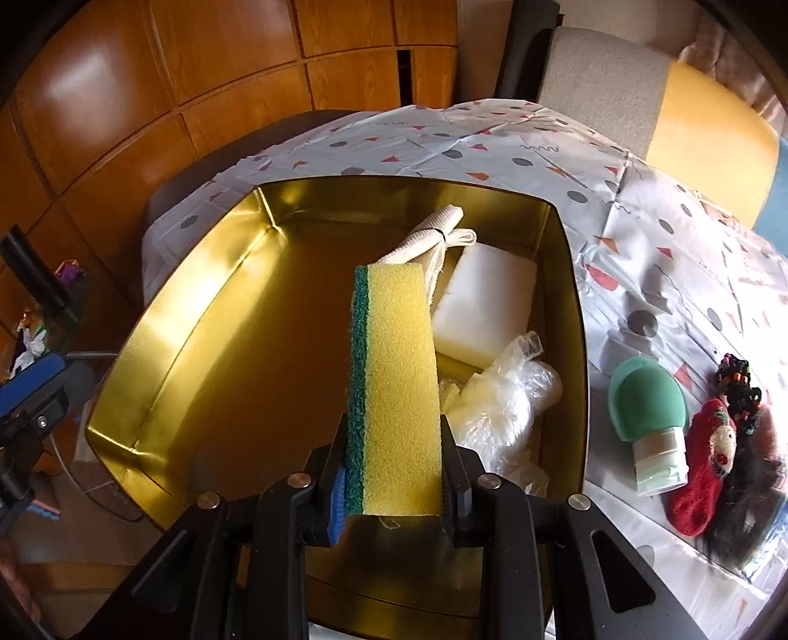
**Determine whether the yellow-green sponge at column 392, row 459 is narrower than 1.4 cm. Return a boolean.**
False

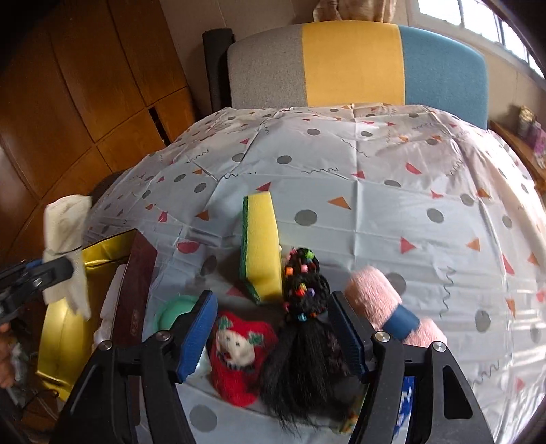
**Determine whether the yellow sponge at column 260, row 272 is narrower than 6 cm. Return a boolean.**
True

